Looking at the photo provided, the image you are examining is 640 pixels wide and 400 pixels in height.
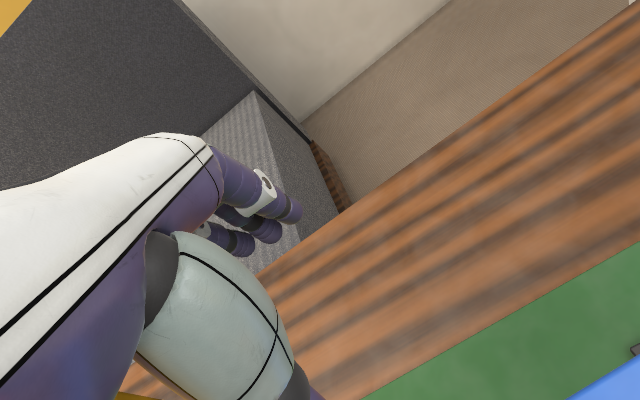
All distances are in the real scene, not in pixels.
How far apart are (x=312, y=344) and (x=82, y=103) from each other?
1.403 meters

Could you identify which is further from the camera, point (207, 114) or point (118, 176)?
point (207, 114)

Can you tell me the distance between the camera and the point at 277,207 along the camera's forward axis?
0.587ft

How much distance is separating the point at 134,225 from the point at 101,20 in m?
1.544

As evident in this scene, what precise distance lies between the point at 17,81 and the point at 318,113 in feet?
4.543

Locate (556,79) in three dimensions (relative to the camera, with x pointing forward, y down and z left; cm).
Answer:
(52.9, -16.5, -32.4)

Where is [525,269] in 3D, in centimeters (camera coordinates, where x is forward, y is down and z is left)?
(42.8, 7.7, -22.7)

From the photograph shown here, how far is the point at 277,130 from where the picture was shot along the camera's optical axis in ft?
4.955

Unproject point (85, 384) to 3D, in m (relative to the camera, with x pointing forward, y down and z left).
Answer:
(0.057, 0.027, 0.035)

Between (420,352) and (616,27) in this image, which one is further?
(616,27)

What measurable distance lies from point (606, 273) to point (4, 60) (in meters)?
1.726

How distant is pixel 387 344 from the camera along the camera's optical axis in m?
0.476

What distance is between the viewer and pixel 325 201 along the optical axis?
1.446 m

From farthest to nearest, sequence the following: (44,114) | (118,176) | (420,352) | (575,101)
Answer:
(44,114) > (575,101) > (420,352) > (118,176)

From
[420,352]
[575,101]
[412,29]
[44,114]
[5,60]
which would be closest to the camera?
[420,352]

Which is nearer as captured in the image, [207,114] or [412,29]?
[207,114]

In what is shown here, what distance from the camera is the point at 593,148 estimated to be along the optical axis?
452 mm

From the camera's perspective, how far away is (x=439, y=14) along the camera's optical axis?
6.751 feet

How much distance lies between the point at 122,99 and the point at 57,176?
162.7 centimetres

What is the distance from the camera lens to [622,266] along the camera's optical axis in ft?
1.208

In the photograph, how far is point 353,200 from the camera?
5.662 ft

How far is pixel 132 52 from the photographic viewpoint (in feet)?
4.578

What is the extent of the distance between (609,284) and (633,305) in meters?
0.025
